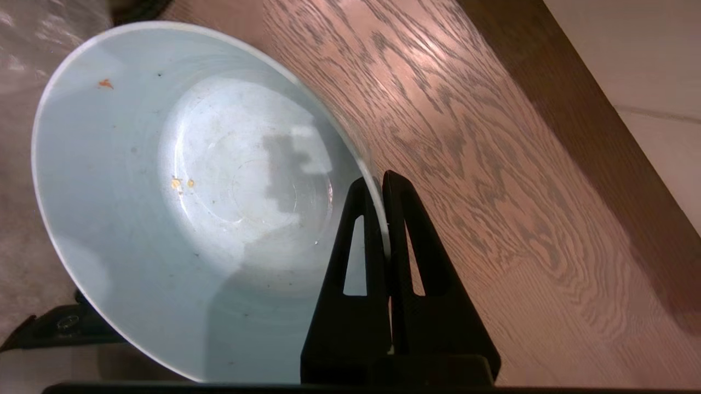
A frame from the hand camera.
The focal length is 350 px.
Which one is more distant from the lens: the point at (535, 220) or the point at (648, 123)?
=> point at (535, 220)
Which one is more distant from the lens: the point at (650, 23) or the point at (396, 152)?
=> point at (396, 152)
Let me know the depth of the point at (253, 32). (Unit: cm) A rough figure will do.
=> 53
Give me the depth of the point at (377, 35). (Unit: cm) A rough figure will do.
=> 53
